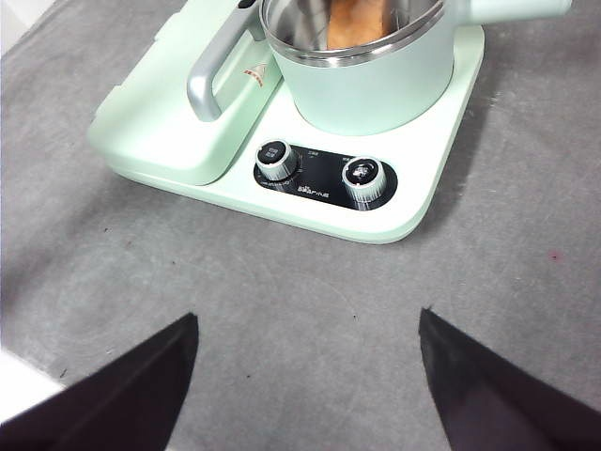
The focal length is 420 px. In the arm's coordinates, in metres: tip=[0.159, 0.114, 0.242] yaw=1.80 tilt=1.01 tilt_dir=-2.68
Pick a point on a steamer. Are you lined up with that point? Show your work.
Steamer: pixel (362, 89)
Going straight down, the gripper lands at: (414, 437)
Gap right in the picture ≈ 0.006 m (measured in the arm's xy plane; from this camera angle, the point appears left of the landing spot)
Gap up in the picture ≈ 0.229 m
Picture right, in the arm's axes = (cos(yaw), sin(yaw)) = (cos(1.80), sin(1.80)) = (-0.227, 0.974)
Picture up, in the arm's axes = (-sin(yaw), cos(yaw)) = (-0.974, -0.227)
Move = gap right × picture right + gap up × picture up = 0.006 × (-0.227, 0.974) + 0.229 × (-0.974, -0.227) = (-0.224, -0.046) m
Target = tip + move = (0.159, 0.114) + (-0.224, -0.046) = (-0.065, 0.068) m
Distance to move = √((-0.224)² + (-0.046)²) = 0.229 m
Lined up (within 0.02 m)? 0.229 ≥ 0.02, so no
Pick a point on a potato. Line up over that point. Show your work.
Potato: pixel (357, 21)
Going straight down, the gripper lands at: (414, 437)
Gap right in the picture ≈ 0.012 m (measured in the arm's xy plane; from this camera angle, the point appears left of the landing spot)
Gap up in the picture ≈ 0.276 m
Picture right, in the arm's axes = (cos(yaw), sin(yaw)) = (cos(1.80), sin(1.80)) = (-0.227, 0.974)
Picture up, in the arm's axes = (-sin(yaw), cos(yaw)) = (-0.974, -0.227)
Move = gap right × picture right + gap up × picture up = 0.012 × (-0.227, 0.974) + 0.276 × (-0.974, -0.227) = (-0.272, -0.051) m
Target = tip + move = (0.159, 0.114) + (-0.272, -0.051) = (-0.113, 0.063) m
Distance to move = √((-0.272)² + (-0.051)²) = 0.277 m
Lined up to begin with (within 0.02 m)? 0.277 ≥ 0.02, so no
